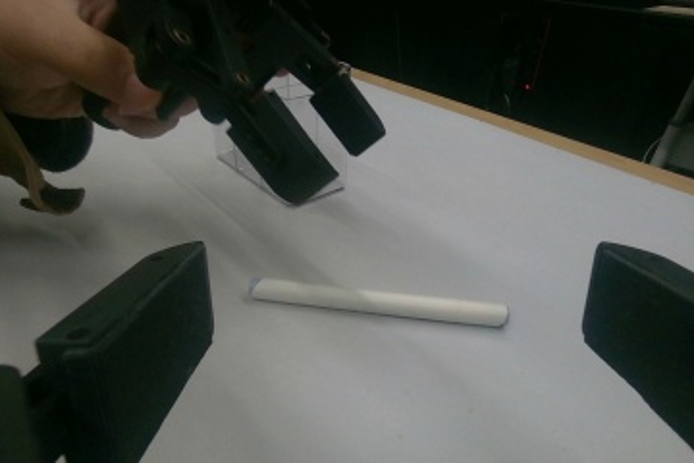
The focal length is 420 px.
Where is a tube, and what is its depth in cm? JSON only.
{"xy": [378, 301], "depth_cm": 23.9}
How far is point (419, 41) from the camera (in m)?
2.185
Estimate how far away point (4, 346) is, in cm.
20.4
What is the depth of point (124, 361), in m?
0.061
